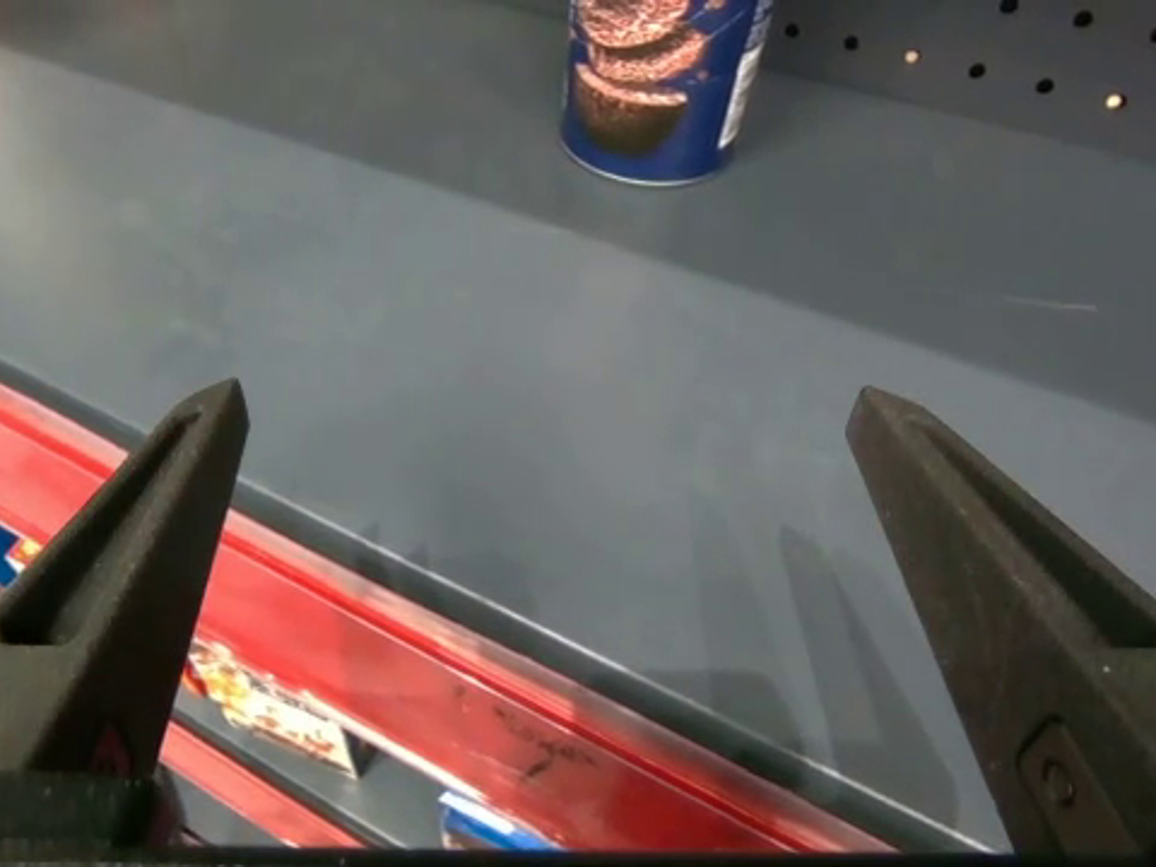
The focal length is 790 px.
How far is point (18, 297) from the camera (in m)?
0.24
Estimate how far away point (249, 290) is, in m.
0.24
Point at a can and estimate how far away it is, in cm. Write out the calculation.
Pixel: (663, 51)
Endpoints: (567, 92), (747, 92)
Span in pixels = 747 - 567 = 180 px
Real span ~ 6.2 cm
Distance from the camera = focal length * real span / span in pixels = 790 * 6.2 / 180 = 27.2 cm
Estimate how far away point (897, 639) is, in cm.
19.2
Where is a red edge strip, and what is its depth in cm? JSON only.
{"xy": [584, 769], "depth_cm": 17.5}
